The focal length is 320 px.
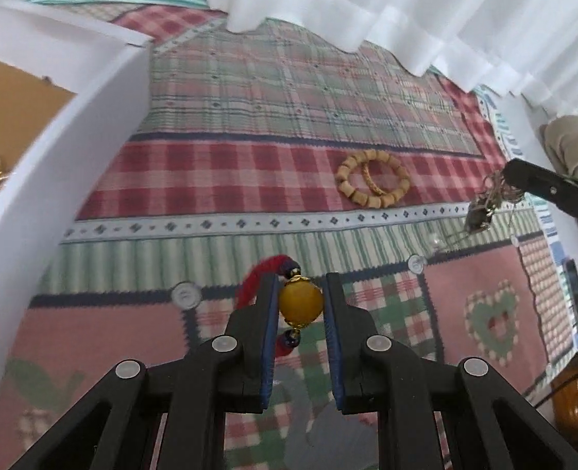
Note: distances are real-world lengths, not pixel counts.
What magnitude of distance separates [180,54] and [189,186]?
0.674ft

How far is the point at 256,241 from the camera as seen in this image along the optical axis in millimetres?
293

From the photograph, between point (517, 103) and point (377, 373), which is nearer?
point (377, 373)

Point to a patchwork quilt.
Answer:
(301, 103)

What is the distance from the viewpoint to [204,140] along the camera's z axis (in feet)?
1.03

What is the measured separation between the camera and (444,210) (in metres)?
0.39

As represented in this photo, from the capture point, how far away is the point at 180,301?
0.25m

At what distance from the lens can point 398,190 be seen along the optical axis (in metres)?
0.35

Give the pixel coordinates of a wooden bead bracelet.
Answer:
[373, 179]

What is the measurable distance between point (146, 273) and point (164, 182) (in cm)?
9.0

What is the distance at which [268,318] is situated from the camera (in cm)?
9.6

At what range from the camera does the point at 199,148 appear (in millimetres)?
311

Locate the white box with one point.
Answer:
(44, 149)

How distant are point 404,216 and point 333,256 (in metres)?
0.11

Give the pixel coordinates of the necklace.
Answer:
[487,203]

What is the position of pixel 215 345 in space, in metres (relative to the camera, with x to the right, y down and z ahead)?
(-0.020, 0.031, 0.083)

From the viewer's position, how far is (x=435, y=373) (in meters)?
0.07

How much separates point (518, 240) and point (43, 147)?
0.62m

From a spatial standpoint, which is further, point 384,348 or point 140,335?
point 140,335

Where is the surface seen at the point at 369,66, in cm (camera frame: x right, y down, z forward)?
(13.7, -28.3, 47.2)

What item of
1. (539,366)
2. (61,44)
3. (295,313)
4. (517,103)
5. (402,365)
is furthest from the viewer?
(517,103)
